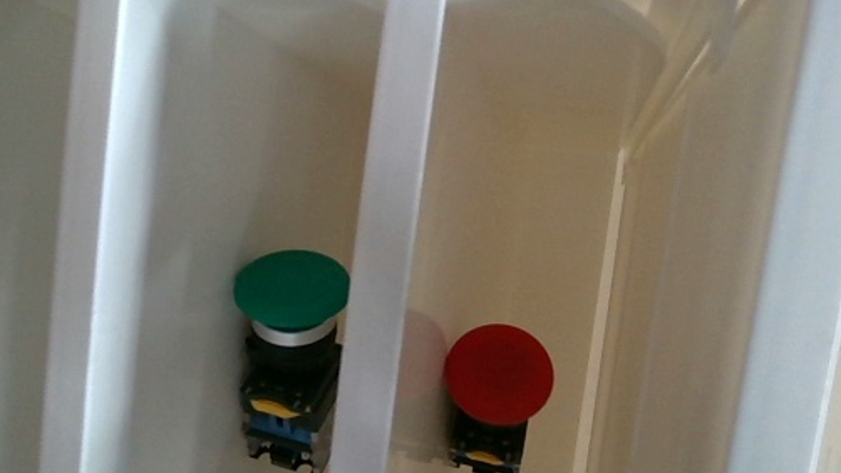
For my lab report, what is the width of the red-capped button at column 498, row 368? 3.6 cm
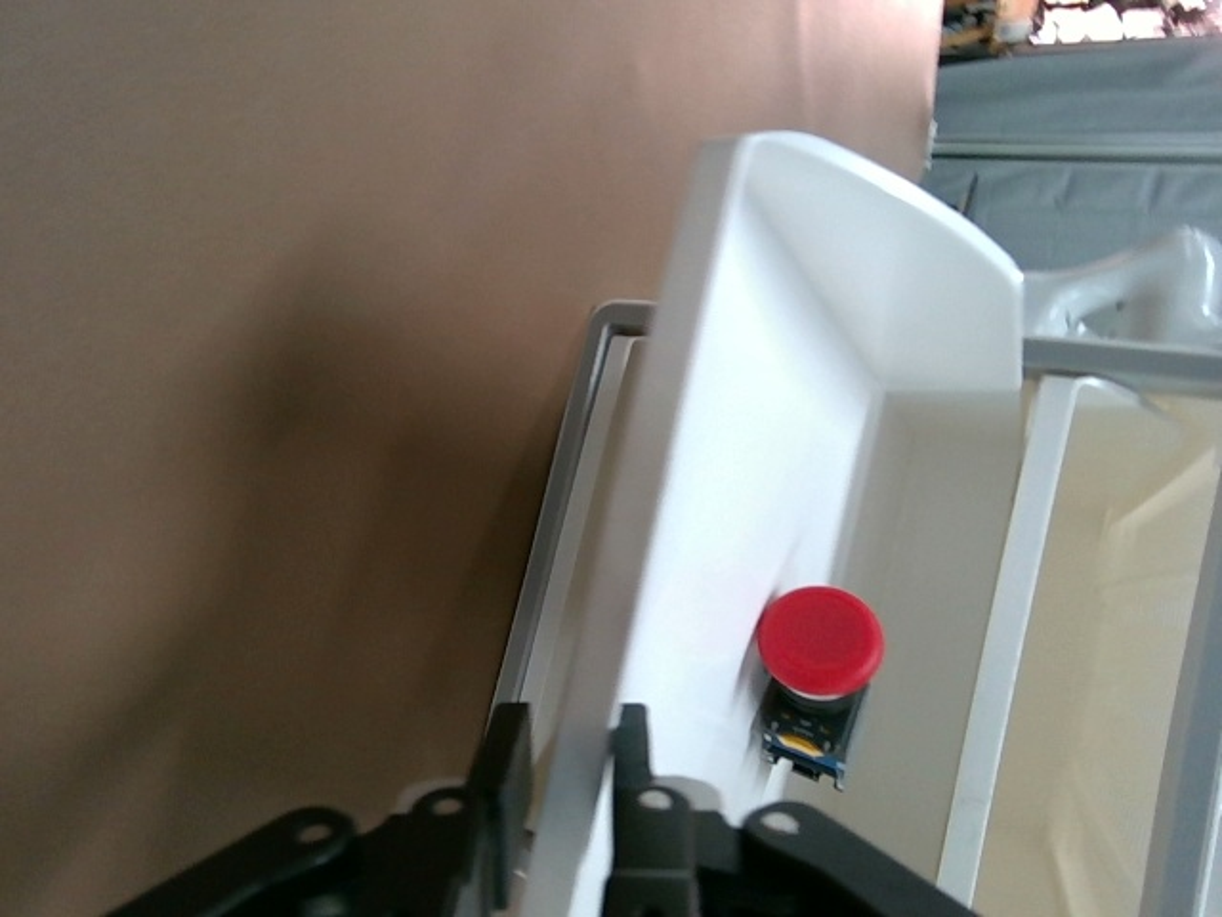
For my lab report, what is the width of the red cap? 3.8 cm
